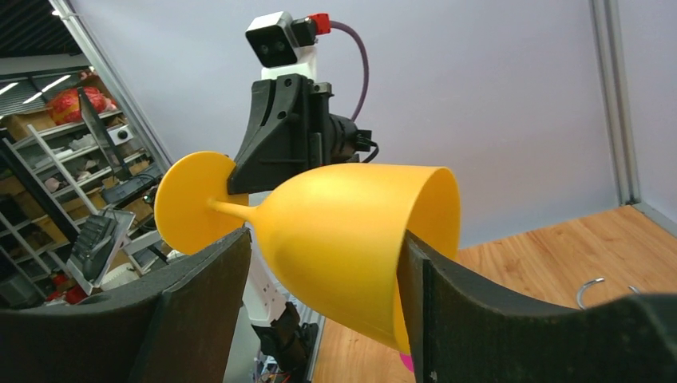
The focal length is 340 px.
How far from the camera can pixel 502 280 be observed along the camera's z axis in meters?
0.69

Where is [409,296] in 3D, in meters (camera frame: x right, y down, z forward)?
(0.025, 0.037, 0.118)

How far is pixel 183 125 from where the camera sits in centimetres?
87.3

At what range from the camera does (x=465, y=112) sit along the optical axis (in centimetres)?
75.4

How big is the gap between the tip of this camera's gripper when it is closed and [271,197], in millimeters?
42

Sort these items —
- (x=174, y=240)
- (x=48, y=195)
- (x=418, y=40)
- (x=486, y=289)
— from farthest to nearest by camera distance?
(x=48, y=195), (x=418, y=40), (x=174, y=240), (x=486, y=289)

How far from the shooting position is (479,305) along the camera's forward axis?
66 millimetres

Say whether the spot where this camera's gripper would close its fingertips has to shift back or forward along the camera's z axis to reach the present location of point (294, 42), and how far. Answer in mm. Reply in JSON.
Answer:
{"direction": "forward", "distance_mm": 161}

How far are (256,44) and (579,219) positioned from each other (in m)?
0.77

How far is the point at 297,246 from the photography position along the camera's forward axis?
150mm

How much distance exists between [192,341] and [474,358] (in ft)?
0.23

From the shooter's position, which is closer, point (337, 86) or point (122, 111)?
point (337, 86)

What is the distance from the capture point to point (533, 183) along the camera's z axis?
79.5 cm

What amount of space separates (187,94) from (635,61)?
0.93 metres

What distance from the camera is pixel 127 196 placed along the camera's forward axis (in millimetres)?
4022

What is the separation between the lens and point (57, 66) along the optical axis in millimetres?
4312

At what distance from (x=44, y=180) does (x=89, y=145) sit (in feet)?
1.95

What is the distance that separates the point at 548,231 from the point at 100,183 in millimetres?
4651

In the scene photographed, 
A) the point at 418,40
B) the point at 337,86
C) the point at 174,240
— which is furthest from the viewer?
the point at 337,86

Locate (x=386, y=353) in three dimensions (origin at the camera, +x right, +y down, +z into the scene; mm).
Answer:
(98, 313, 651)

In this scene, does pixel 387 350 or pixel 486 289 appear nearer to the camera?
pixel 486 289

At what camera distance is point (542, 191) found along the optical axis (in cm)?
80.0

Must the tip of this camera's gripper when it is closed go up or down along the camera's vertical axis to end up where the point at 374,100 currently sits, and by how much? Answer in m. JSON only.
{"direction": "up", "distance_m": 0.221}

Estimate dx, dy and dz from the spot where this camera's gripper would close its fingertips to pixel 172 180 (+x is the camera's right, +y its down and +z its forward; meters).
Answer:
(-0.097, -0.025, 0.068)

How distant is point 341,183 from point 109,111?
17.794 feet

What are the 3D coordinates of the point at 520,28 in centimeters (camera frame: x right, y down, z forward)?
(36.5, -31.8, 67.1)

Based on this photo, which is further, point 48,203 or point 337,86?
point 48,203
